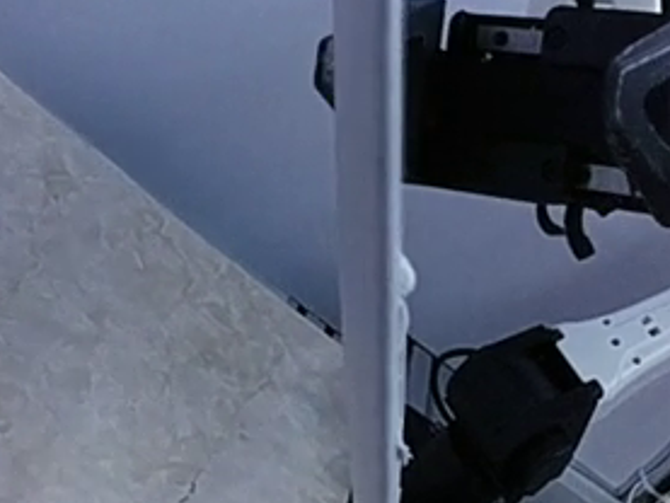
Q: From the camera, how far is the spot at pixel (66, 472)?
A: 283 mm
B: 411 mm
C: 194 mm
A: B
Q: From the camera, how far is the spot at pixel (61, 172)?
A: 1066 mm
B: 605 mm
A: B
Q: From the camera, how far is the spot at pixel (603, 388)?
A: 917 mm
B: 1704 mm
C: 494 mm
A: C
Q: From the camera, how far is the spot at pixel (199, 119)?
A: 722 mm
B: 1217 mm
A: A
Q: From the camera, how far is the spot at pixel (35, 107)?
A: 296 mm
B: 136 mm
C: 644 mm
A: C
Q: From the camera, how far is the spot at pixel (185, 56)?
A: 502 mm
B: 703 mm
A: B
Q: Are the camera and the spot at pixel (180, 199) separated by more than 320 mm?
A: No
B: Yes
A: B
